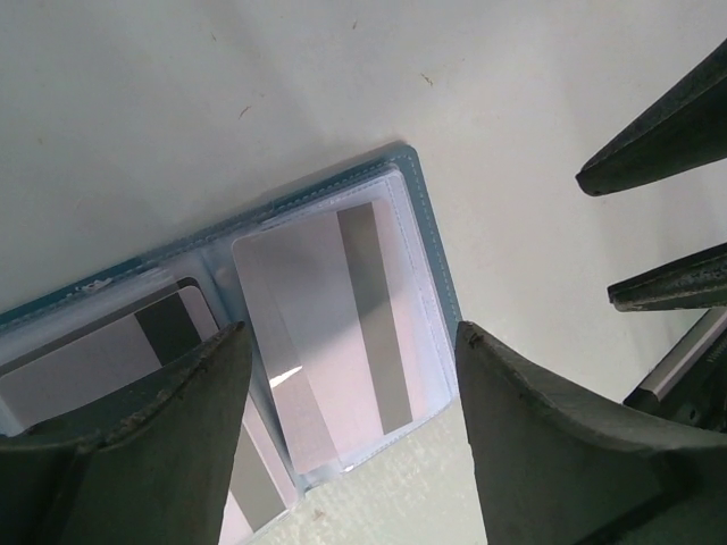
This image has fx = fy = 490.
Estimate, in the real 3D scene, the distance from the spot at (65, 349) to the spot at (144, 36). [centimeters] Straight line: 8.7cm.
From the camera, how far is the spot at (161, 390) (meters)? About 0.092m.
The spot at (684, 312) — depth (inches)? Around 11.7in.
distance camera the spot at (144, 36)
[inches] Depth: 5.2in.
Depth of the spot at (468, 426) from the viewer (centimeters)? Looks like 13.1cm.
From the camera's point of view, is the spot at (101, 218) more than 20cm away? no
